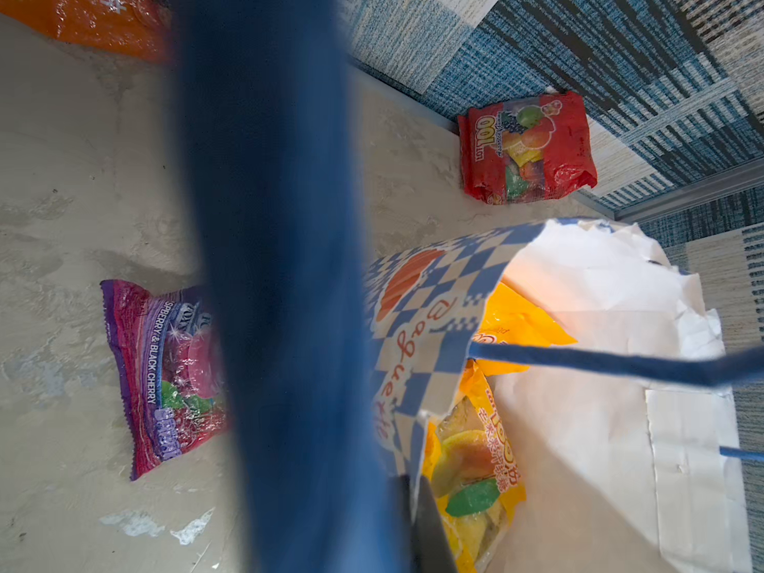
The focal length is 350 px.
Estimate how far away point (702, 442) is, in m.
0.253
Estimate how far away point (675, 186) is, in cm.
69.6
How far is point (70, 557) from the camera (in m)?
0.237
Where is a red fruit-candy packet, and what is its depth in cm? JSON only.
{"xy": [525, 139], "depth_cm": 46.5}
